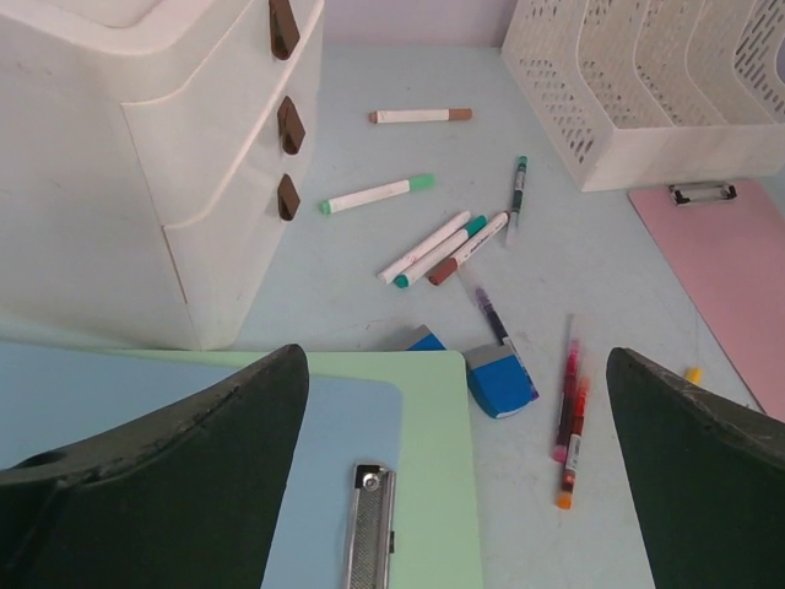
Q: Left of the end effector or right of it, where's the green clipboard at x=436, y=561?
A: left
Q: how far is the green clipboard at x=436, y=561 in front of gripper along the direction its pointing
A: 0.006 metres
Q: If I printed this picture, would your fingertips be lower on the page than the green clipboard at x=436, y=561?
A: no
